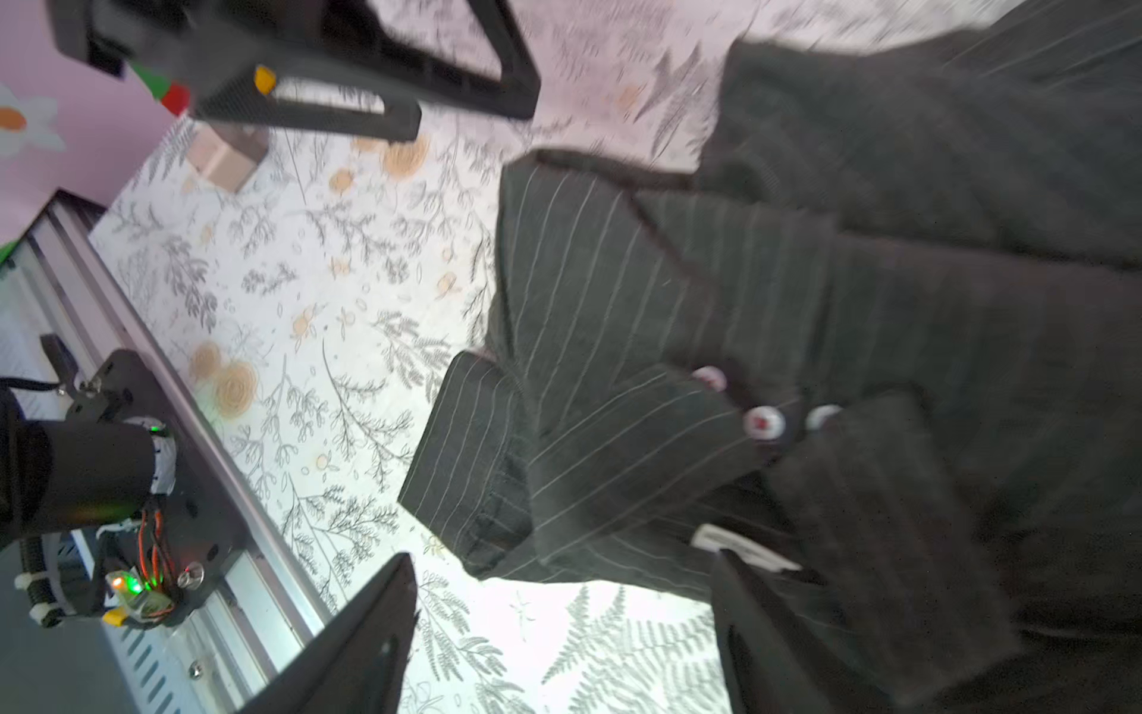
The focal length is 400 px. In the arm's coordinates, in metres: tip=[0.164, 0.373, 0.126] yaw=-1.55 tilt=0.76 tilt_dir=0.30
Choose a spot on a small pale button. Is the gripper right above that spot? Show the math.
Small pale button: pixel (763, 422)
Going straight down, the gripper lands at: (600, 533)
Gap right in the picture ≈ 0.060 m
Gap up in the picture ≈ 0.037 m
Picture right, in the arm's axes = (cos(yaw), sin(yaw)) = (cos(-1.55), sin(-1.55)) = (0.021, -1.000)
Picture up, in the arm's axes = (-sin(yaw), cos(yaw)) = (1.000, 0.021)
Move = gap right × picture right + gap up × picture up = 0.060 × (0.021, -1.000) + 0.037 × (1.000, 0.021) = (0.038, -0.059) m
New position = tip + move = (0.164, 0.373) + (0.038, -0.059) = (0.202, 0.314) m
Distance to move = √(0.038² + (-0.059)²) = 0.070 m
Lined up (within 0.02 m)? 0.070 ≥ 0.02, so no
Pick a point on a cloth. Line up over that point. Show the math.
Cloth: pixel (957, 501)
Going straight down, the gripper lands at: (600, 533)
Gap right in the picture ≈ 0.121 m
Gap up in the picture ≈ 0.010 m
Picture right, in the arm's axes = (cos(yaw), sin(yaw)) = (cos(-1.55), sin(-1.55)) = (0.021, -1.000)
Picture up, in the arm's axes = (-sin(yaw), cos(yaw)) = (1.000, 0.021)
Move = gap right × picture right + gap up × picture up = 0.121 × (0.021, -1.000) + 0.010 × (1.000, 0.021) = (0.013, -0.121) m
New position = tip + move = (0.164, 0.373) + (0.013, -0.121) = (0.177, 0.252) m
Distance to move = √(0.013² + (-0.121)²) = 0.122 m
Already lined up (within 0.02 m)? 0.122 ≥ 0.02, so no
